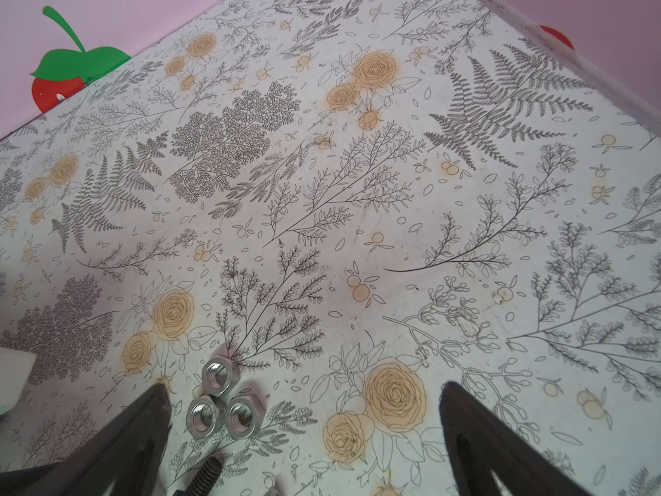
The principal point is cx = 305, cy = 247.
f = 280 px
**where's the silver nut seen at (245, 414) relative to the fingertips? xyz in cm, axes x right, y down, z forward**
(-4.3, 6.2, 10.1)

